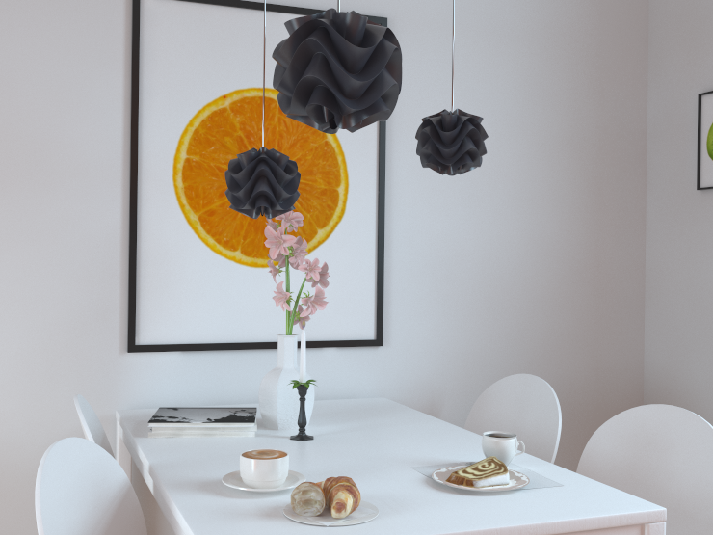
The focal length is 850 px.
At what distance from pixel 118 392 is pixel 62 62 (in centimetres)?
95

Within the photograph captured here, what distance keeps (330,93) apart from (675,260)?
166 centimetres

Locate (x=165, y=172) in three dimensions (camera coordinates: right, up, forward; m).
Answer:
(-0.56, 0.28, 2.48)

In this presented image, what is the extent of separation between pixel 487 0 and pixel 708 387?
58.5 inches

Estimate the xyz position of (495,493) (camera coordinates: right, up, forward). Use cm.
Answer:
(26, -43, 163)

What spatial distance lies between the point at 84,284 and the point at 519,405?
52.3 inches

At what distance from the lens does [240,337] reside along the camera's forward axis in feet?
8.45

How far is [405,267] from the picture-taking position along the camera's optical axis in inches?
110

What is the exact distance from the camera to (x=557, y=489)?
1.67 metres

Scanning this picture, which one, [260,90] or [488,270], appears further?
[488,270]

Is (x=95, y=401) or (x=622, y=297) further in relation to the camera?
(x=622, y=297)

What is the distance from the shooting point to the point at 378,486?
1664mm

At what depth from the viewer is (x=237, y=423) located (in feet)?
6.81

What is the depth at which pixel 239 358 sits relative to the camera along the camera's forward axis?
2584mm

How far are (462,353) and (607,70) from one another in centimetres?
115

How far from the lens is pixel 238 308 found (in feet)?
8.43

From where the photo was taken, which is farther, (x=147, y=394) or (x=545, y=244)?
(x=545, y=244)

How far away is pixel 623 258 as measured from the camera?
122 inches

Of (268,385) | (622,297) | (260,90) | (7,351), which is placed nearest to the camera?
(268,385)

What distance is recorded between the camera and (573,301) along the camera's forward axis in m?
3.03

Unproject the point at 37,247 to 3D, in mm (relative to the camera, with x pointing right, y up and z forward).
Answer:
(-892, 57, 2366)

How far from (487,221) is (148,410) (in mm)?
1266

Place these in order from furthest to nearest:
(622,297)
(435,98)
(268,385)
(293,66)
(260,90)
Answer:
(622,297) > (435,98) > (260,90) > (268,385) > (293,66)
